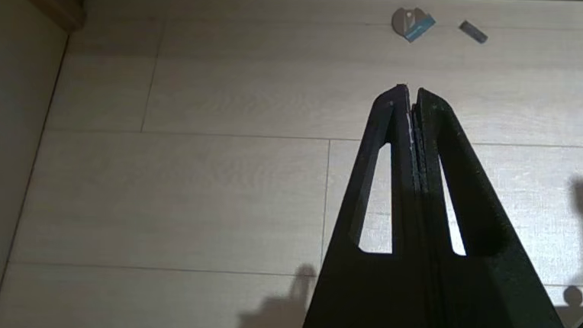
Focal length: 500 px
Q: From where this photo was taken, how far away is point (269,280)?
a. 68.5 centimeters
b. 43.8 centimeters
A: a.
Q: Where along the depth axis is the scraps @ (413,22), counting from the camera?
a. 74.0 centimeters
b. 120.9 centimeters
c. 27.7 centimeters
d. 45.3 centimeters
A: a.
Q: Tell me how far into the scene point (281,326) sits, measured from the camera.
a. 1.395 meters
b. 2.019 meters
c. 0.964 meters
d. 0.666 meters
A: d.
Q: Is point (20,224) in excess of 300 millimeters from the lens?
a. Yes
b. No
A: a.
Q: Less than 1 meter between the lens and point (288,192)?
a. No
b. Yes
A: b.
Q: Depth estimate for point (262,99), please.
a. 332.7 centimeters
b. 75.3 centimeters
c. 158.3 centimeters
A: b.
